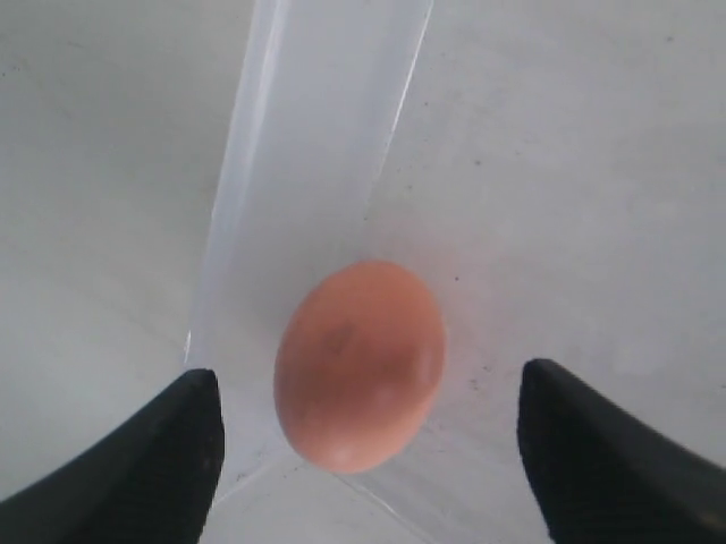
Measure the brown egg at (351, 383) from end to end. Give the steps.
Actual span ≈ 5.4 cm
Opposite edges: (321, 467), (396, 265)
Span in the image = sqrt((396 - 321)^2 + (467 - 265)^2) = 215 px
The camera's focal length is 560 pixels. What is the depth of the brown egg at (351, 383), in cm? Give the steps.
Depth = focal length * actual span / span in the image = 560 * 5.4 / 215 = 14.1 cm
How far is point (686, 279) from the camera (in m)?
0.13
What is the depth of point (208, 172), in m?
0.20
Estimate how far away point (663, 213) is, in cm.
13.1
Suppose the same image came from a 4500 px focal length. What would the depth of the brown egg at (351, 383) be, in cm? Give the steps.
Depth = focal length * actual span / span in the image = 4500 * 5.4 / 215 = 113.0 cm
